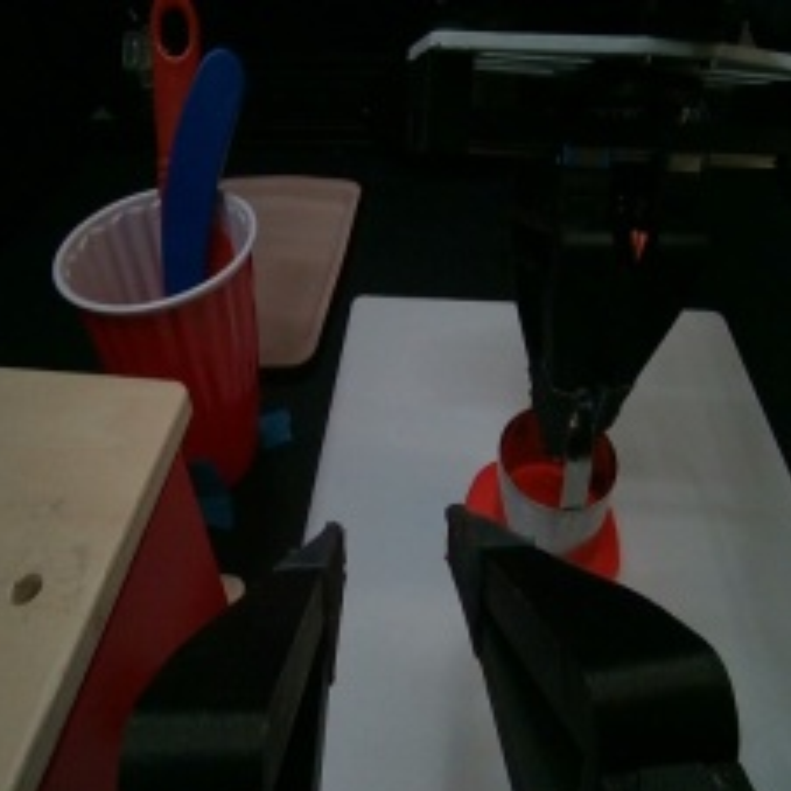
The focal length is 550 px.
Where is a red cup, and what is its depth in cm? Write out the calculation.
Pixel: (204, 337)
Opposite edges: (91, 339), (255, 334)
Apparent size = √((255 - 91)² + (339 - 334)²) = 164 px
Physical size ≈ 7.6 cm
Depth = focal length · physical size / apparent size = 550 · 7.6 / 164 = 25.5 cm
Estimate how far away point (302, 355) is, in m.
0.365
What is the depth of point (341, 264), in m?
0.422
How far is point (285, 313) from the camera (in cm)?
40.3
